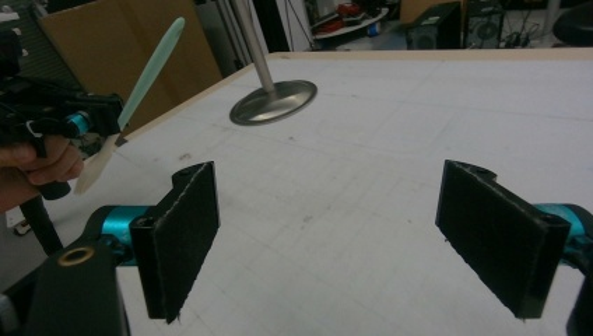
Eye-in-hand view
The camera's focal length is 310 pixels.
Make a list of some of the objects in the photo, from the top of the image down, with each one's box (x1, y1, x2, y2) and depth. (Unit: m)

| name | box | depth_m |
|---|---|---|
| brown cardboard box | [41, 0, 222, 134] | 1.455 |
| black computer speaker | [464, 0, 505, 49] | 1.462 |
| black computer speaker | [407, 1, 462, 50] | 1.550 |
| round metal stand | [231, 80, 317, 126] | 0.472 |

